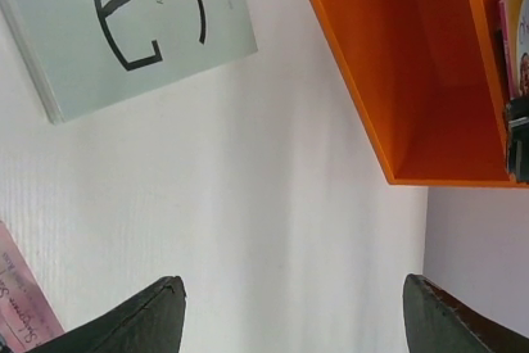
[request] What left-right shift would put the TCP in line with the light blue book located at (123,5)? Tell me briefly.
[reply] 128 millimeters left, approximately.
[request] What is the remaining forward travel for the fingers to reach the light blue book located at (123,5)? Answer in a sentence.
[reply] That'd be 284 millimeters.
